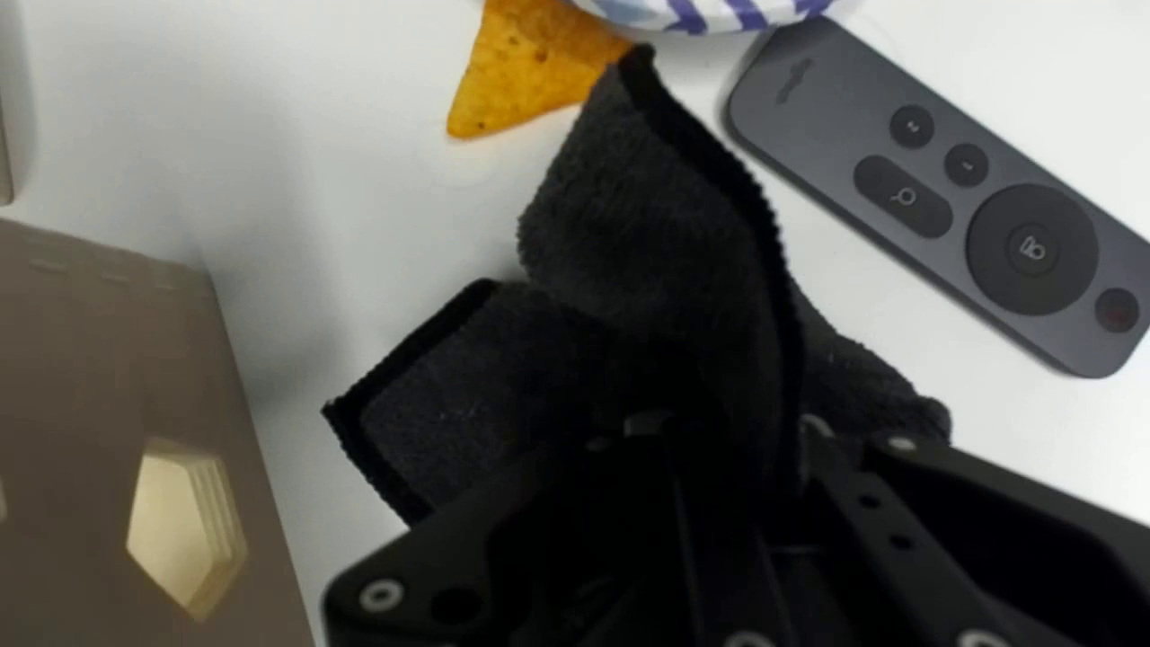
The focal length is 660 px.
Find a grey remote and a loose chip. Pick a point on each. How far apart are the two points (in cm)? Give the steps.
Grey remote: pixel (934, 188), depth ≈ 19.7 cm
Loose chip: pixel (530, 67), depth ≈ 19.9 cm
Offset in the image plane ≈ 12.6 cm
Depth offset = 19.9 - 19.7 = 0.2 cm
Straight-line distance = sqrt(offset in the image plane^2 + depth offset^2) = sqrt(12.6^2 + 0.2^2) = 12.6 cm
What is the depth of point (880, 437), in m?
0.124
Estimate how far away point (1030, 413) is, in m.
0.200
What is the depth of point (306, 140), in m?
0.199
